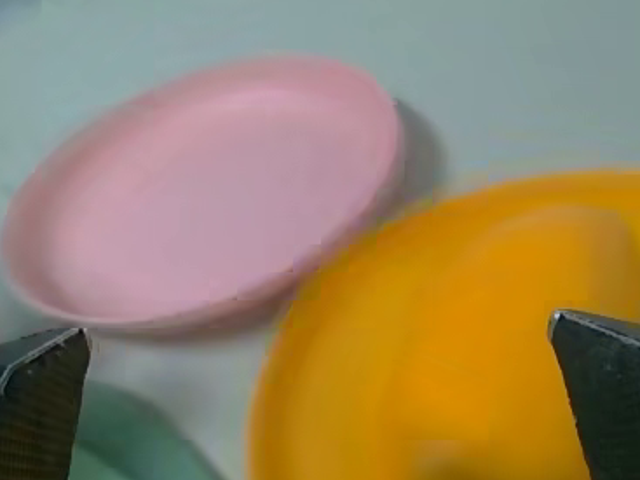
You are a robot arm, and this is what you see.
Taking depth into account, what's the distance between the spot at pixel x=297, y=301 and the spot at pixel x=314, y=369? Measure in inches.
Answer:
About 1.1 in.
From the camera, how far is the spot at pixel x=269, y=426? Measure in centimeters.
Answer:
Depth: 20.7 cm.
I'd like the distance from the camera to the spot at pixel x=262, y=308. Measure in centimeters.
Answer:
It's about 26.8 cm away.
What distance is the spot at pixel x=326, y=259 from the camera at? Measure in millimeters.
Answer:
It's roughly 268 mm from the lens.
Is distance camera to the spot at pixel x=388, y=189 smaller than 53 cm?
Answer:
Yes.
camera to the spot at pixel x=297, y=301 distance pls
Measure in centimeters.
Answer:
Close to 24.3 cm.
